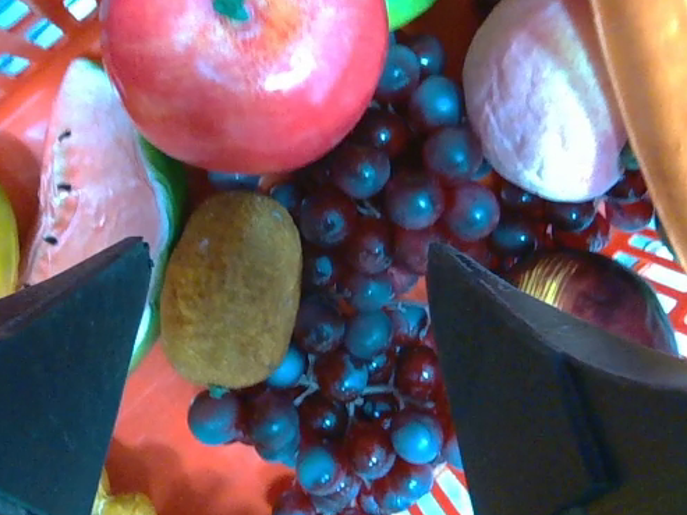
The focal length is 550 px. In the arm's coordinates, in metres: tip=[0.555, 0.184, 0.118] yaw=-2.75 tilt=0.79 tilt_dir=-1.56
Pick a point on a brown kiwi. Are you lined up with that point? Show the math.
Brown kiwi: pixel (232, 290)
Going straight down, the gripper lands at: (262, 232)
Offset right in the picture ≈ -0.011 m
Offset up in the picture ≈ -0.016 m
Picture right, in the arm's axes = (cos(yaw), sin(yaw)) = (cos(-2.75), sin(-2.75)) = (-0.924, -0.382)
Picture up, in the arm's axes = (-sin(yaw), cos(yaw)) = (0.382, -0.924)
Move = offset right · picture right + offset up · picture up = -0.011 · (-0.924, -0.382) + (-0.016) · (0.382, -0.924) = (0.004, 0.019) m
Goal = tip + move = (0.555, 0.184) + (0.004, 0.019) = (0.559, 0.203) m
Distance to move = √(0.004² + 0.019²) = 0.019 m
Lined up (within 0.02 m)? 0.019 < 0.02, so yes
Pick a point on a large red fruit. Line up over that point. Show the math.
Large red fruit: pixel (244, 17)
Going straight down, the gripper lands at: (262, 232)
Offset right in the picture ≈ -0.015 m
Offset up in the picture ≈ 0.059 m
Picture right, in the arm's axes = (cos(yaw), sin(yaw)) = (cos(-2.75), sin(-2.75)) = (-0.924, -0.382)
Picture up, in the arm's axes = (-sin(yaw), cos(yaw)) = (0.382, -0.924)
Move = offset right · picture right + offset up · picture up = -0.015 · (-0.924, -0.382) + 0.059 · (0.382, -0.924) = (0.036, -0.049) m
Goal = tip + move = (0.555, 0.184) + (0.036, -0.049) = (0.591, 0.135) m
Distance to move = √(0.036² + (-0.049)²) = 0.061 m
Lined up to begin with (within 0.02 m)? 0.061 ≥ 0.02, so no
